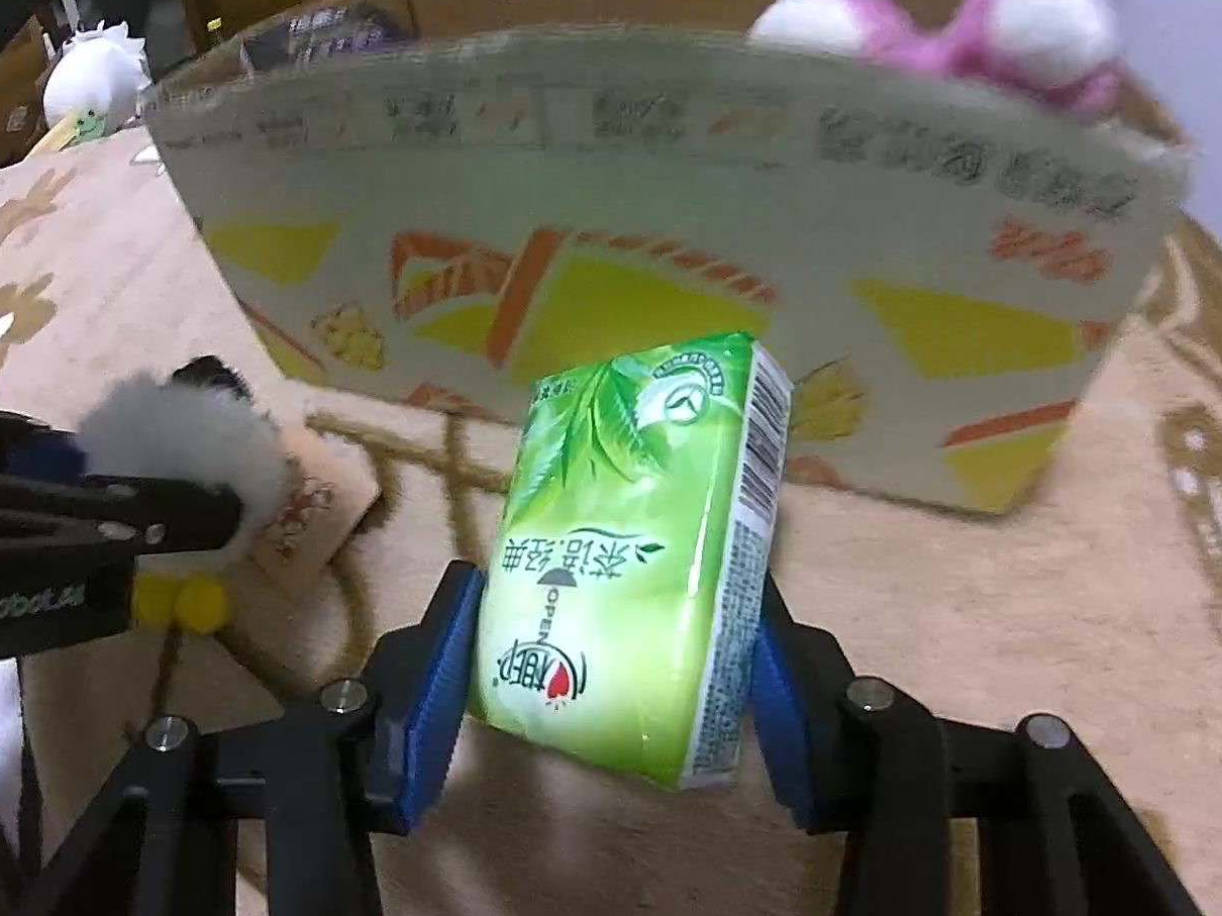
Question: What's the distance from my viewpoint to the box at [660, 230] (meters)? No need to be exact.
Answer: The box at [660, 230] appears at a camera distance of 0.11 meters.

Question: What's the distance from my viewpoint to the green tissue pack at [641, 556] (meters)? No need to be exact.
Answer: The green tissue pack at [641, 556] appears at a camera distance of 0.09 meters.

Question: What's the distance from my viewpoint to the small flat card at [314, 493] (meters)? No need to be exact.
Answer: The small flat card at [314, 493] appears at a camera distance of 0.17 meters.

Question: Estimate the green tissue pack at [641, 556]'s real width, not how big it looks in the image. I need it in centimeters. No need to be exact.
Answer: The green tissue pack at [641, 556] measures 5 centimeters across.

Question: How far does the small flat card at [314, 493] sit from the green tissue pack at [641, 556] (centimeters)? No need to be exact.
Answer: The estimated distance from the small flat card at [314, 493] to the green tissue pack at [641, 556] is 12 centimeters.

